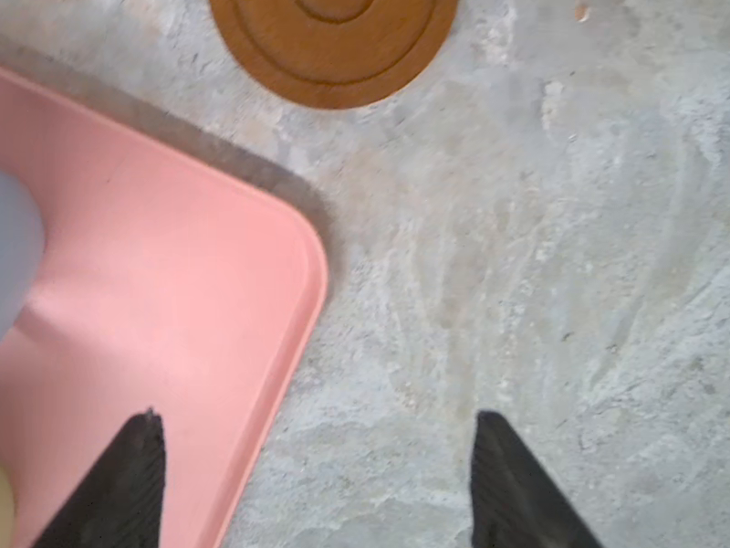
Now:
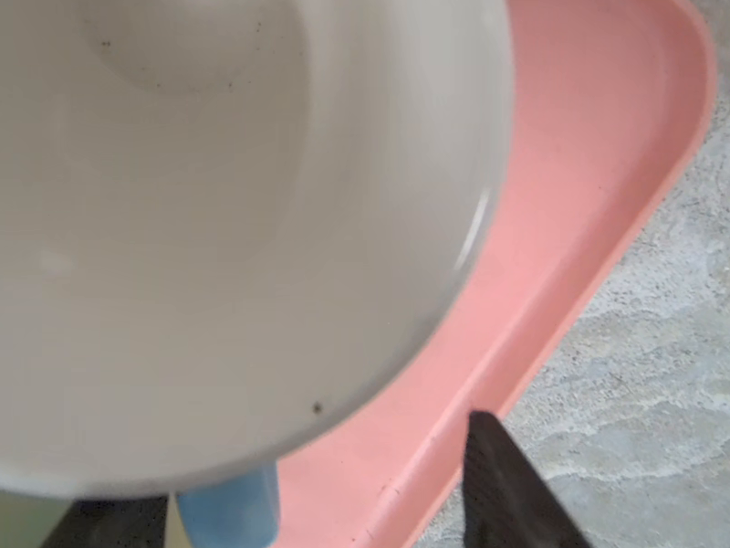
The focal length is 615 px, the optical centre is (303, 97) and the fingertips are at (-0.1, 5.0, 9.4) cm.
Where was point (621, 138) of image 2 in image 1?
[286, 295]
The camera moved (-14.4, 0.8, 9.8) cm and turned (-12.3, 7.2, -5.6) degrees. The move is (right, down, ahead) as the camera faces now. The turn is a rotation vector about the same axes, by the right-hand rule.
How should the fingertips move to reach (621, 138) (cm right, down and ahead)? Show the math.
In image 1: (286, 295)
Lens distortion: small
Without the rotation = (286, 295) rotated by (12.3, -7.2, 5.6) degrees = (198, 152)
Shift in x = 198 - 621 = -423 px
Pixels from centre = 198 - 303 = -105 px
Depth = (focal length * move right - pixels from centre * move ahead) / shift = (615 * (-14.4) - (-105) * 9.8) / (-423) = (-8856 - (-1029)) / (-423) = -7827 / (-423) = 18.5 cm
Right of the camera = (x - centre x) * depth / focal length = (621 - 303) * 18.5 / 615 = 9.6 cm
Down from the camera = (y - centre y) * depth / focal length = (138 - 97) * 18.5 / 615 = 1.2 cm
Offset = (right, down, depth) - fingertips = (9.6, 1.2, 18.5) - (-0.1, 5.0, 9.4) = (9.7, -3.8, 9.1) cm
Would closing now pinch that exact spot? no
